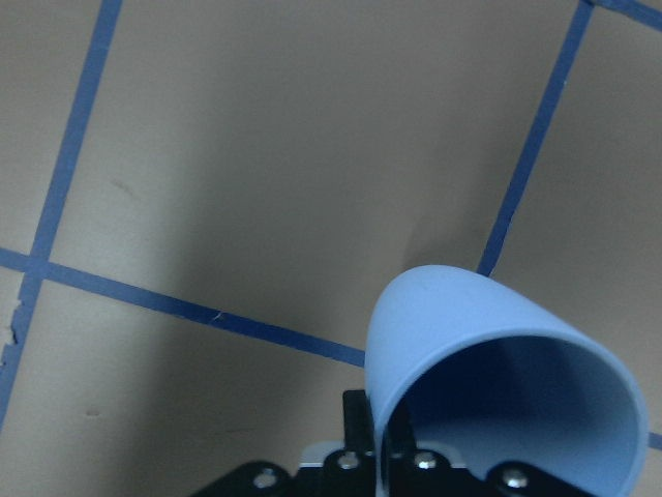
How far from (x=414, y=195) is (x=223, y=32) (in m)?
0.135

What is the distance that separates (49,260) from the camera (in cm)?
26.0

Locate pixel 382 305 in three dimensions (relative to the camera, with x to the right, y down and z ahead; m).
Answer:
(0.022, 0.026, 0.221)

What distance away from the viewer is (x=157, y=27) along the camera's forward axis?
0.250m

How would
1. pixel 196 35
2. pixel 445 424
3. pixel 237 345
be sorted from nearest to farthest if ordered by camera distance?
pixel 445 424 < pixel 196 35 < pixel 237 345

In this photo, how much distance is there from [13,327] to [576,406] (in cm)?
27.8

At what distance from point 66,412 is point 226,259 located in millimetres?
127

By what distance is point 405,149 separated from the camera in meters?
0.271

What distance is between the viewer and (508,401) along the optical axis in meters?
0.194

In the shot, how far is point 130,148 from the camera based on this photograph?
0.843 feet

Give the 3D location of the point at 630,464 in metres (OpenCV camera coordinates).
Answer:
(0.087, 0.063, 0.140)

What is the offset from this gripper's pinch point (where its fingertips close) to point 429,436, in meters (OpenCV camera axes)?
(0.026, 0.016, 0.030)

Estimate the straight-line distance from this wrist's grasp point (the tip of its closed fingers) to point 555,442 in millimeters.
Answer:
65

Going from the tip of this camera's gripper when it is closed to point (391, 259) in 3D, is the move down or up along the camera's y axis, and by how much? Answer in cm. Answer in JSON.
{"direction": "up", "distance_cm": 5.2}

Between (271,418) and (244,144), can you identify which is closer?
(244,144)

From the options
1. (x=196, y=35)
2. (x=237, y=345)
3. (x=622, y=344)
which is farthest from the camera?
(x=622, y=344)

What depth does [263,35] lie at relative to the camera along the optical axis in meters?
0.256

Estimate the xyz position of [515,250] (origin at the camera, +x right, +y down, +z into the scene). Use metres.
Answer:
(0.108, 0.000, 0.284)

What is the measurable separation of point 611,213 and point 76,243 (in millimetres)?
309

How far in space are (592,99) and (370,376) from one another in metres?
0.220

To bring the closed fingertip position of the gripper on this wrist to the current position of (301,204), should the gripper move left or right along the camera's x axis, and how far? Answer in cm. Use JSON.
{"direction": "left", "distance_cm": 3.1}

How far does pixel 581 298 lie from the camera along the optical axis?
0.293 meters

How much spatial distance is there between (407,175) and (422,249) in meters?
0.043

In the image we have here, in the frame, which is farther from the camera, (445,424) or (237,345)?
(237,345)

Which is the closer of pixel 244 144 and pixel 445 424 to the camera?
pixel 445 424

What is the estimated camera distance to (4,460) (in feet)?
0.896

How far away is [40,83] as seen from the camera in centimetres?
24.9
